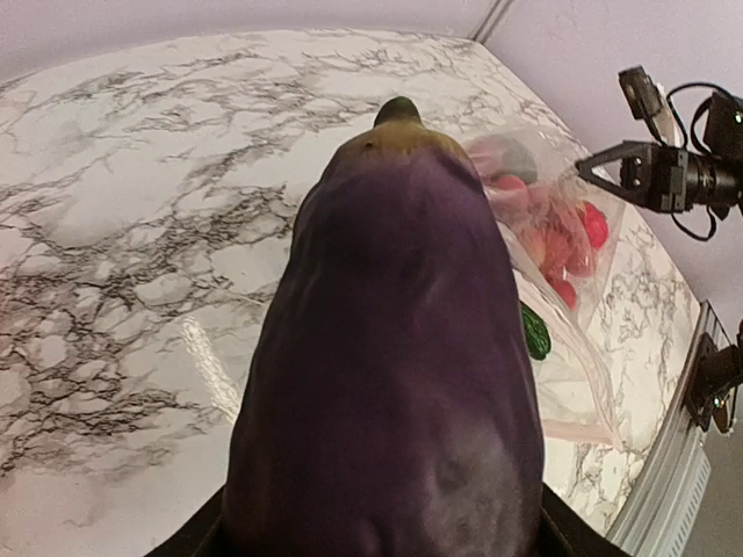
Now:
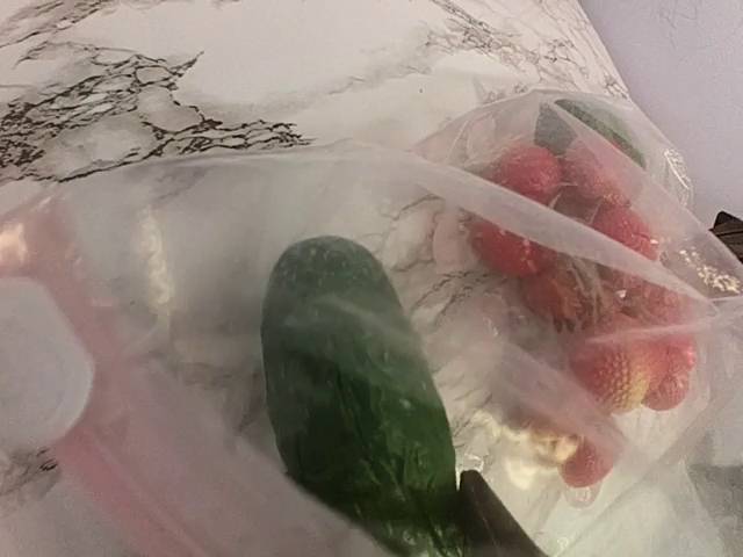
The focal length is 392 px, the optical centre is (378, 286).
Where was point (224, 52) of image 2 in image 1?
[295, 178]
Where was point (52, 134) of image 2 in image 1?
[238, 226]
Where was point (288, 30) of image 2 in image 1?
[318, 160]
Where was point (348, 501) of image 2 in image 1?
moved
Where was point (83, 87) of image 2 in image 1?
[242, 205]
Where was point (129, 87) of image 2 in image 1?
[263, 202]
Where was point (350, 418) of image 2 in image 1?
moved
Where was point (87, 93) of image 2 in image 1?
[245, 207]
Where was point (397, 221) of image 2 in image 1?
hidden
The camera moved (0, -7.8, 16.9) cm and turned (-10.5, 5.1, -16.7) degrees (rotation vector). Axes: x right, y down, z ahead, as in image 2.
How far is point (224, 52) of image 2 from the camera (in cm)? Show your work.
Match in image 1: (295, 178)
Lens distortion: too large to triangulate
Depth ≈ 12.9 cm
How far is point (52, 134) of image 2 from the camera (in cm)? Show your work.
Match in image 1: (238, 226)
Lens distortion: too large to triangulate
Depth ≈ 9.0 cm
